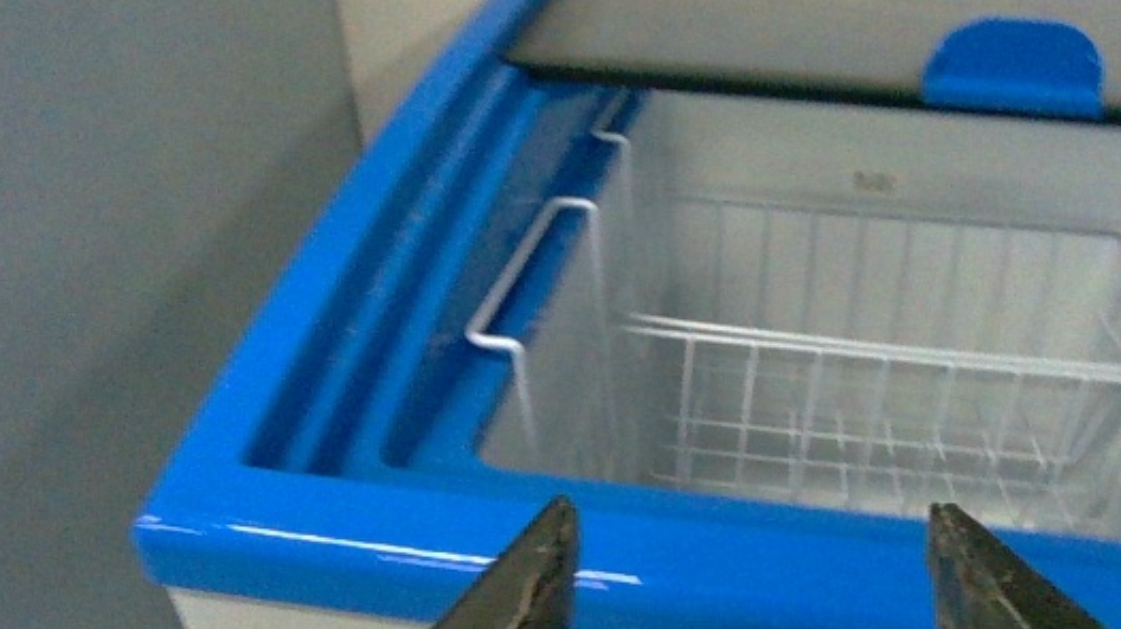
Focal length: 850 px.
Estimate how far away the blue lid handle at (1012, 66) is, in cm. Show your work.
Physical span ≈ 7.6 cm
Edges: (931, 61), (1103, 72)
Span in pixels = √((1103 - 931)² + (72 - 61)²) = 172 px
Distance from the camera = focal length · physical span / span in pixels = 850 · 7.6 / 172 = 37.6 cm
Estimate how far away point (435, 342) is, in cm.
30.4
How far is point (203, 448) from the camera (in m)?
0.23
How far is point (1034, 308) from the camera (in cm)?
74.3
